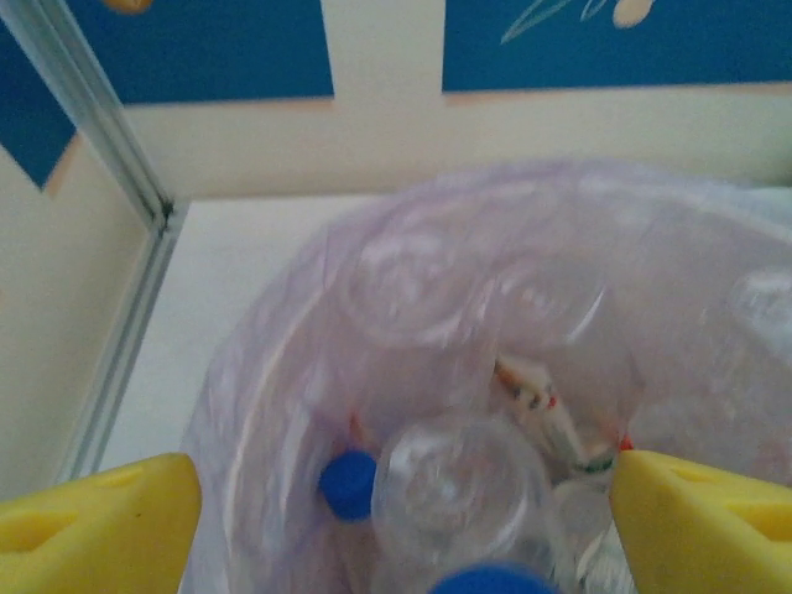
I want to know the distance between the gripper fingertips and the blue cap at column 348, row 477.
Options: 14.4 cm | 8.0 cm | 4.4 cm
14.4 cm
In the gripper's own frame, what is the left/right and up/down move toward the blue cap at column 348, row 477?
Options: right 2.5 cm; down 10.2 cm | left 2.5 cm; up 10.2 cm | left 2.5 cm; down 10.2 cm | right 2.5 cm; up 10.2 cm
left 2.5 cm; down 10.2 cm
